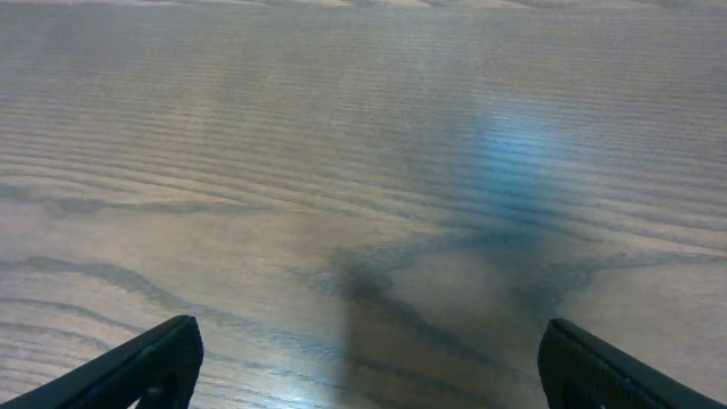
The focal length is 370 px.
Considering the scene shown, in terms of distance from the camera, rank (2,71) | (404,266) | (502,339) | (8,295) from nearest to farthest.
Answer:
1. (502,339)
2. (404,266)
3. (8,295)
4. (2,71)

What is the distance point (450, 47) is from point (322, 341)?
211 mm

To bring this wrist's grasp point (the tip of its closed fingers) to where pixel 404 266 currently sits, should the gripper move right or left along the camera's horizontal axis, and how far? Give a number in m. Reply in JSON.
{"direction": "right", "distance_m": 0.022}

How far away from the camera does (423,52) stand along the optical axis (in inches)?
10.27

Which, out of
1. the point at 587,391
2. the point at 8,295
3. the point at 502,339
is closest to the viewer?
the point at 587,391

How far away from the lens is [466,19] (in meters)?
0.269

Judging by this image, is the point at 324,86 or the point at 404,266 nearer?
the point at 404,266

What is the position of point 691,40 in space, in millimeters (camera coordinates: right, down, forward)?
(210, -107, 237)

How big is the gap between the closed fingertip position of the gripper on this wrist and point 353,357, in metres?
0.097

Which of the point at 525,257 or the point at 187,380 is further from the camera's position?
the point at 525,257

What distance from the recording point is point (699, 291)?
0.575ft

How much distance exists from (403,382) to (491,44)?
0.223 m

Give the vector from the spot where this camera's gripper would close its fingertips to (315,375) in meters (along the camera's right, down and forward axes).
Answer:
(-0.024, 0.050, 0.086)

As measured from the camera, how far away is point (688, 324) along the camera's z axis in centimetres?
17.0

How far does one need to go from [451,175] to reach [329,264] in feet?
0.286

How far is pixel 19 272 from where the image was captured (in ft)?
0.745

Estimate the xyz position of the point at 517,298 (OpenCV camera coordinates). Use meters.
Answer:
(0.076, 0.047, 0.185)

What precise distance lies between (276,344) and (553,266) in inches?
5.84

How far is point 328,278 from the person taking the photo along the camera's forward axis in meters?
0.201

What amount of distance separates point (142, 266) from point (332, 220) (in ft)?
0.384

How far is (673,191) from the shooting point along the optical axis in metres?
0.197

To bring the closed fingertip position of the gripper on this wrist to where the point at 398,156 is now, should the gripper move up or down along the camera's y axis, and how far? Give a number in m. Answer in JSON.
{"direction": "up", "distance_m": 0.064}

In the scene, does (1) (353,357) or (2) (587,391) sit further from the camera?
(1) (353,357)

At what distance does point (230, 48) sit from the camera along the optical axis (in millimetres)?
288

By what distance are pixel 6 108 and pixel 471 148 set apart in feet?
1.185

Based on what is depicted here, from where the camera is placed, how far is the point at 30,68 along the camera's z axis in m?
0.310

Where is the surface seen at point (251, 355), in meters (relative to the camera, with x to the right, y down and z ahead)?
(-0.059, 0.077, 0.189)
